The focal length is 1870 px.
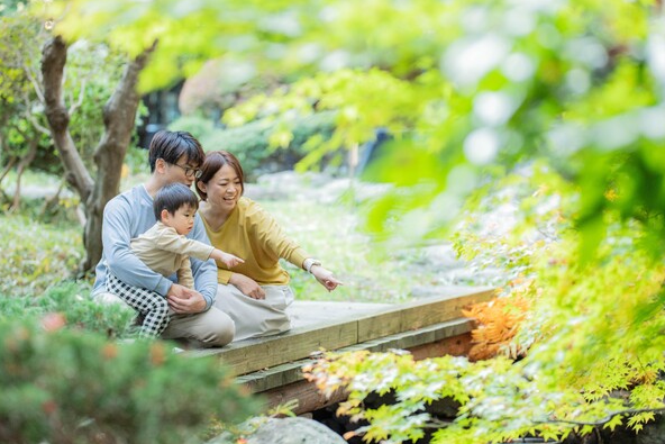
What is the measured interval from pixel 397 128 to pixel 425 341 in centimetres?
770

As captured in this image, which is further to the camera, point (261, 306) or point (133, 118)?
point (133, 118)

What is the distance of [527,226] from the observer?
591cm

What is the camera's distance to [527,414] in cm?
694

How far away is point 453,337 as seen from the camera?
12934 millimetres

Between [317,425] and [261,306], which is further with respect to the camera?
[261,306]

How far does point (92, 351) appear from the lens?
4787 mm

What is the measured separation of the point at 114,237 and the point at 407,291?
10638 mm

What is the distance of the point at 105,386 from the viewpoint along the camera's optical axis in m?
4.69

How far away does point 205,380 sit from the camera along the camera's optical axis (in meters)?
4.87

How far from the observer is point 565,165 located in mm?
4179

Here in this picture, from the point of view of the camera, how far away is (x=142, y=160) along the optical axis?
30691 mm

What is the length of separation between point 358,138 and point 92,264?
1436 cm

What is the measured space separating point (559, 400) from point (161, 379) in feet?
8.81

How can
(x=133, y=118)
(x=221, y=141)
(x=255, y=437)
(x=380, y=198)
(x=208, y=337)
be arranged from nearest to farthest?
(x=380, y=198)
(x=255, y=437)
(x=208, y=337)
(x=133, y=118)
(x=221, y=141)

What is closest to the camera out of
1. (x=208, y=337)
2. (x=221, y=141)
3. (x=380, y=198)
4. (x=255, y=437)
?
(x=380, y=198)

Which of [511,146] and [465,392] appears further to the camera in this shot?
[465,392]

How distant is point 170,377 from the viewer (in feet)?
15.5

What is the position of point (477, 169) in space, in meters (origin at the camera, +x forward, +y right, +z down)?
(3.70, 0.29, -0.10)

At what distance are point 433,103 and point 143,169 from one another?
1044 inches

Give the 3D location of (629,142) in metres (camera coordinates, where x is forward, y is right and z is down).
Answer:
(3.48, 0.55, -0.15)

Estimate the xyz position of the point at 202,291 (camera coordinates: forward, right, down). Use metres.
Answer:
(9.23, -0.64, 0.34)

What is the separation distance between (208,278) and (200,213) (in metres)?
0.97
